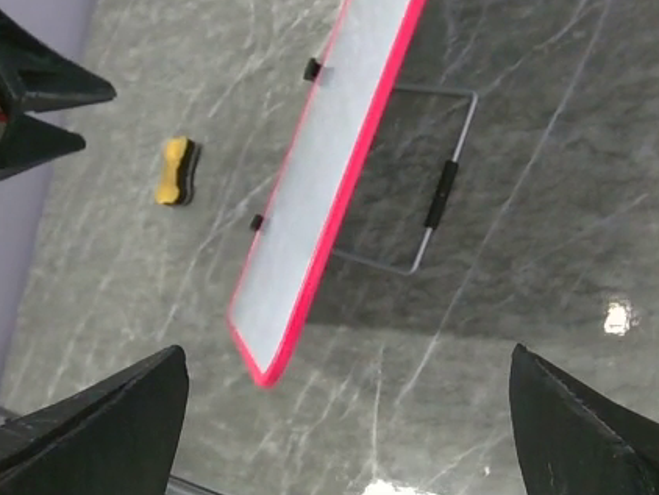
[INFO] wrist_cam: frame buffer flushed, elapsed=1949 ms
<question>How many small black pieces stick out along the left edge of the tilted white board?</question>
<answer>There are two small black pieces along that edge.</answer>
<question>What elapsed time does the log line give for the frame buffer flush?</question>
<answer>1949 ms</answer>
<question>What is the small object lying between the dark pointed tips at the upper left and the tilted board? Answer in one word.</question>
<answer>Eraser</answer>
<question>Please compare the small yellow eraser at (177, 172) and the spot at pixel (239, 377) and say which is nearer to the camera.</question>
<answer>The spot at pixel (239, 377).</answer>
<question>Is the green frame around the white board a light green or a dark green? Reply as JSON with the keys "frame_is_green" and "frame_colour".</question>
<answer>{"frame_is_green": false, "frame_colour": "pinkish red"}</answer>
